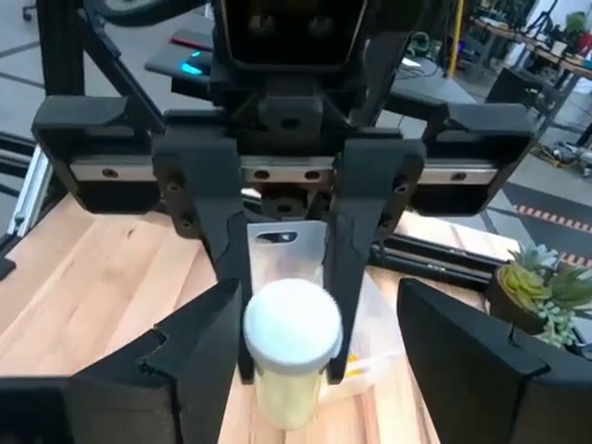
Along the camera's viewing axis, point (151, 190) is 18 cm out.
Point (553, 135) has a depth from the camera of 429 cm.
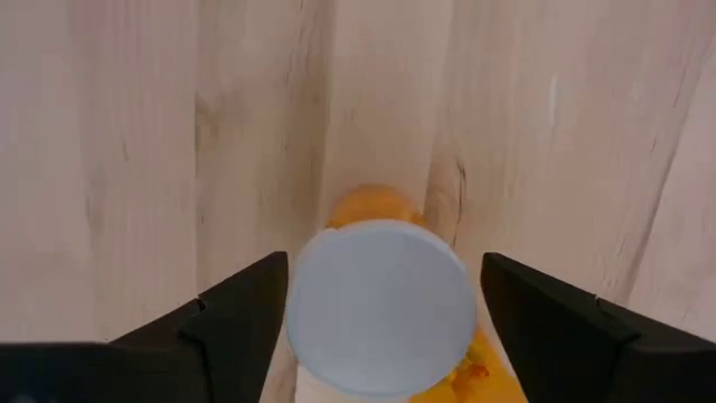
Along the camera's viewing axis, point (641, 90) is 13 cm out.
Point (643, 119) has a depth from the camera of 13 cm.
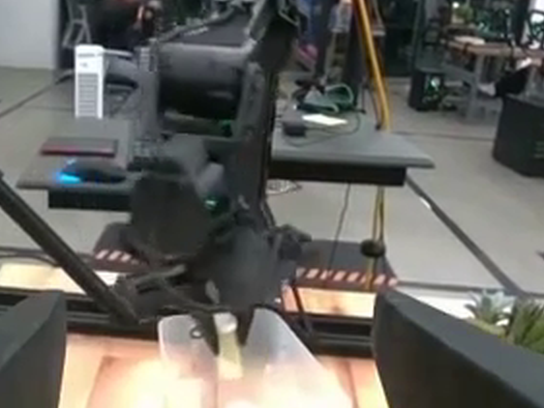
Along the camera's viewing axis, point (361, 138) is 133 cm out.
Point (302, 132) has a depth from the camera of 131 cm.
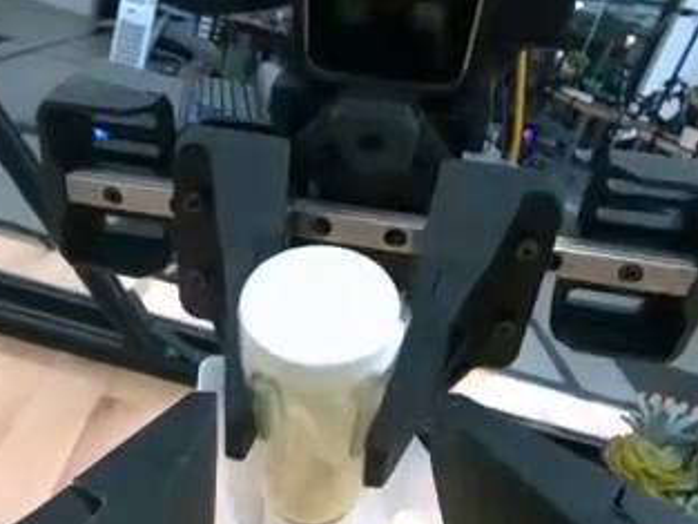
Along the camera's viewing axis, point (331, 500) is 14 cm out.
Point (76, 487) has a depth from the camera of 7 cm.
